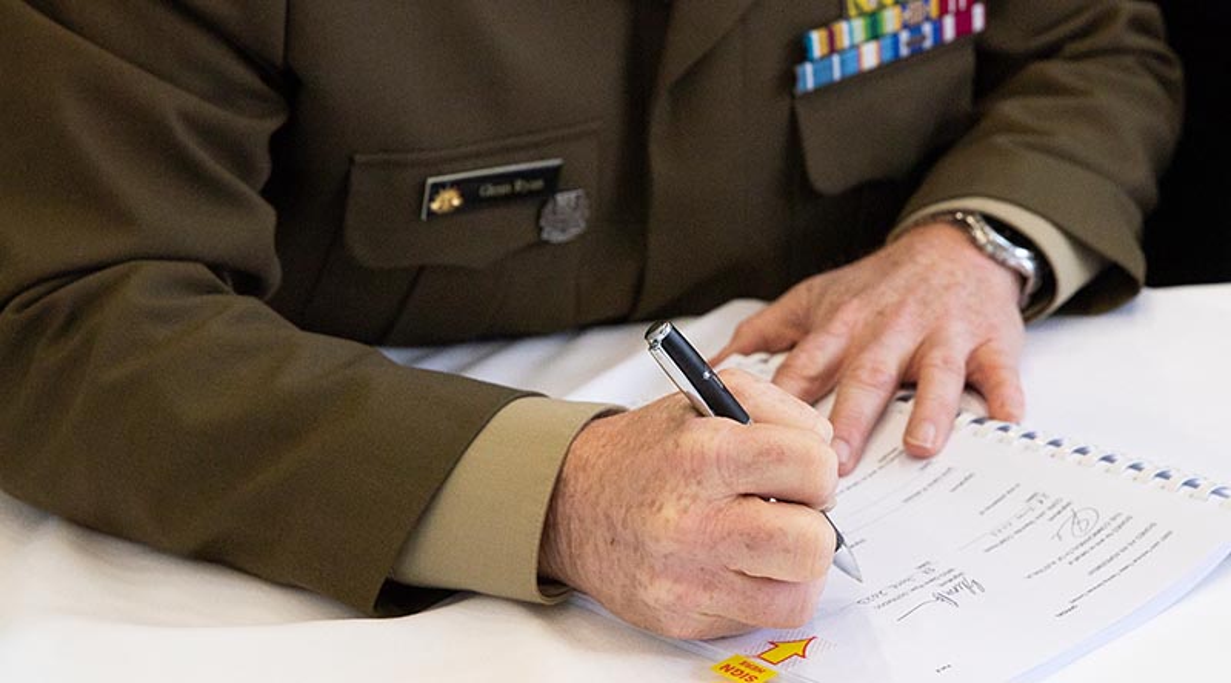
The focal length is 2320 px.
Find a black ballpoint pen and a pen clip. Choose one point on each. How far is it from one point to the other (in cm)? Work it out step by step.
Black ballpoint pen: at (719, 402), depth ≈ 90.6 cm
Pen clip: at (679, 377), depth ≈ 89.9 cm
Gap in the image plane ≈ 1.9 cm
Depth gap = 90.6 − 89.9 = 0.7 cm
Straight-line distance = √(gap in the image plane² + depth gap²) = √(1.9² + 0.7²) = 2.0 cm
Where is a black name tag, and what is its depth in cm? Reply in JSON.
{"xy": [490, 186], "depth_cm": 115.6}
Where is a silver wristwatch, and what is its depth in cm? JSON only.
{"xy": [996, 248], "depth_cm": 119.2}
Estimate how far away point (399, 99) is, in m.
1.109
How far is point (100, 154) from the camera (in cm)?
99.5
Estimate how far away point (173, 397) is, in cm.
96.6
